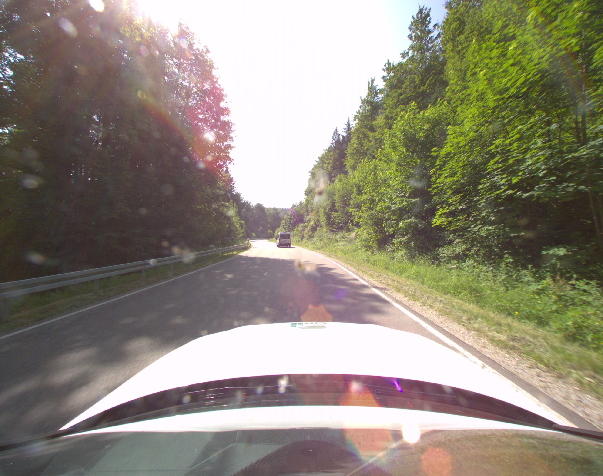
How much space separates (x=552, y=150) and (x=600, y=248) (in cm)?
287

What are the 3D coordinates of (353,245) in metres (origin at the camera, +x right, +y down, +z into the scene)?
(5.18, 0.89, 24.29)

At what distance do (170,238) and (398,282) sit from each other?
1629 centimetres

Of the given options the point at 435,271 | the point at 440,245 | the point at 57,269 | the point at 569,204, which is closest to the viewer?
the point at 569,204

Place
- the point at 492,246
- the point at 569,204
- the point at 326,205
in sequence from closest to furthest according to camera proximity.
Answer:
the point at 569,204 → the point at 492,246 → the point at 326,205

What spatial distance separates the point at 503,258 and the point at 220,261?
14.8 meters

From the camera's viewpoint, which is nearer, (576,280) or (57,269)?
(576,280)

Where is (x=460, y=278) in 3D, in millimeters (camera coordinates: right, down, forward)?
(4545, 1220, 6626)

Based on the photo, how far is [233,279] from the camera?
8.71 meters

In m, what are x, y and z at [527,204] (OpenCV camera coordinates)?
(6.79, -0.98, 6.91)

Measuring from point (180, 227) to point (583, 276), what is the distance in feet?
66.1

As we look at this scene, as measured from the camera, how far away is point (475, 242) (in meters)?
8.19

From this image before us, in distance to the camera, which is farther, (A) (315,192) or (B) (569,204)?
(A) (315,192)

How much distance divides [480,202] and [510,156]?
2.66 m

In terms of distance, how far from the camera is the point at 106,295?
6.43m

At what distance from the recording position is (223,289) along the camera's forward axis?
685 cm

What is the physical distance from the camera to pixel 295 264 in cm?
1293

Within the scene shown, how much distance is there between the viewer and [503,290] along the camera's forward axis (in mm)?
5542

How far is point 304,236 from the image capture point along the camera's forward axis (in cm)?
5359

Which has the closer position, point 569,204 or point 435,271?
point 569,204

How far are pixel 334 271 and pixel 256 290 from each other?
459 centimetres

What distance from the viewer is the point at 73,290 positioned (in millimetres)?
7690

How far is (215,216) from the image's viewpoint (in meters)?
43.8
